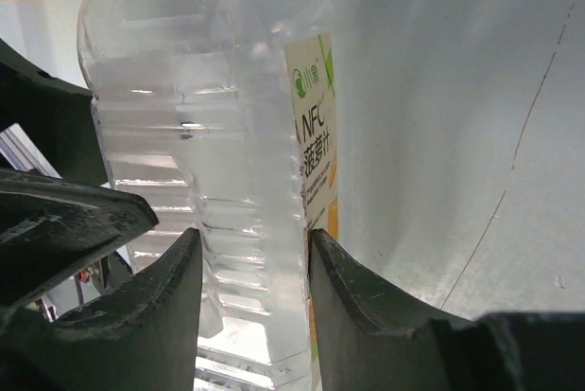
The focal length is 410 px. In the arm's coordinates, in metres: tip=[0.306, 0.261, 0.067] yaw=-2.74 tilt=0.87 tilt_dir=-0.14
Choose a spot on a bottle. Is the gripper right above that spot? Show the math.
Bottle: pixel (190, 22)
Spot straight below the gripper: (257, 234)
Offset right in the image ≈ -0.020 m
Offset up in the image ≈ 0.073 m
Image right, in the arm's axes = (cos(yaw), sin(yaw)) = (cos(-2.74), sin(-2.74)) = (-0.920, -0.391)
Image up, in the arm's axes = (-sin(yaw), cos(yaw)) = (0.391, -0.920)
Move = offset right × image right + offset up × image up = -0.020 × (-0.920, -0.391) + 0.073 × (0.391, -0.920) = (0.047, -0.059) m
Target = tip + move = (0.306, 0.261) + (0.047, -0.059) = (0.353, 0.202) m
Length of the move = √(0.047² + (-0.059)²) = 0.075 m
Lined up (within 0.02 m)? 0.075 ≥ 0.02, so no
